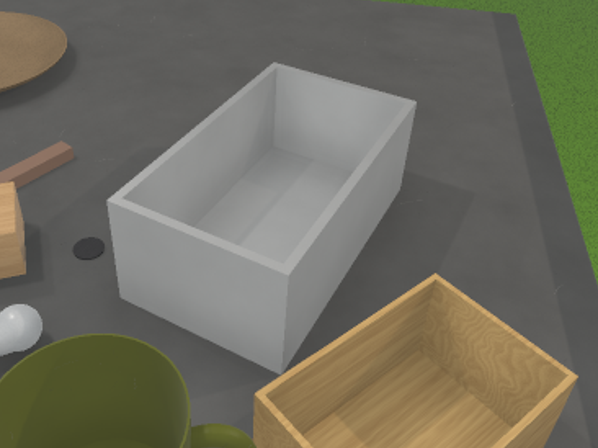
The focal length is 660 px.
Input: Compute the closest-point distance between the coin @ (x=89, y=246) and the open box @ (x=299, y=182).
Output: About 1.5 inches.
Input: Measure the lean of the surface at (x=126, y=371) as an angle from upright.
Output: About 2°.
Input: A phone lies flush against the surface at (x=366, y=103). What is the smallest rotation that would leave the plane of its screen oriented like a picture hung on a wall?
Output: About 0°.
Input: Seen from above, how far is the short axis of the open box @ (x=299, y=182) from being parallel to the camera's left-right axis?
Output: About 23°.
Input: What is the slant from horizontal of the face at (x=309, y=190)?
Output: About 0°.
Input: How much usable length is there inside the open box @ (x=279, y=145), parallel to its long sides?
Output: About 7.8 inches.
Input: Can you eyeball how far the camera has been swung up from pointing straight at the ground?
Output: About 49°.
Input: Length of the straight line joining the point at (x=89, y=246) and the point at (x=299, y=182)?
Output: About 6.8 inches.
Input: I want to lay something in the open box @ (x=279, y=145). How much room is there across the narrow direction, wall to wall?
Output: About 4.3 inches.
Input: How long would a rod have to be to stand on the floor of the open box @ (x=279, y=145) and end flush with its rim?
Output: About 3.0 inches.
